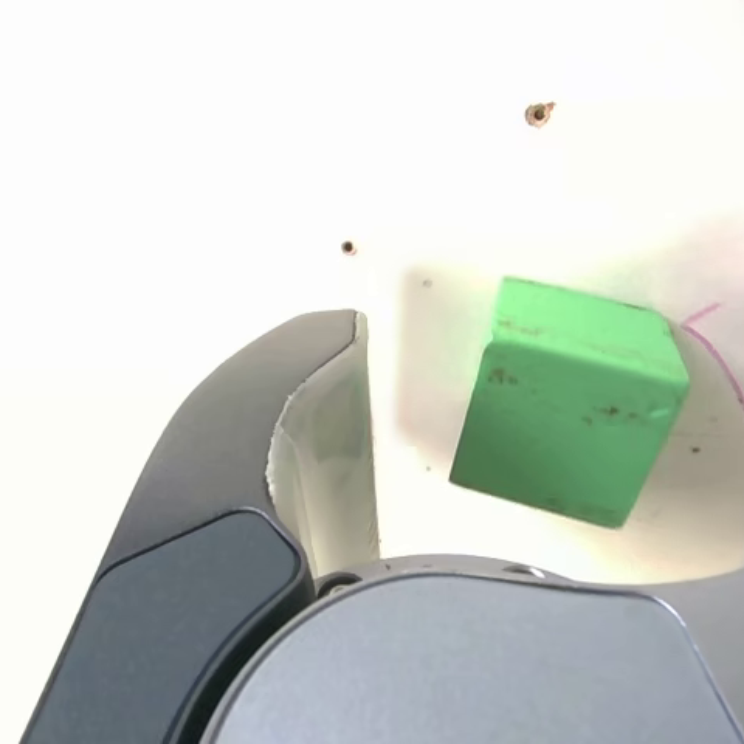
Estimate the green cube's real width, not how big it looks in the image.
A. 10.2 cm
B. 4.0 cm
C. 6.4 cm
B
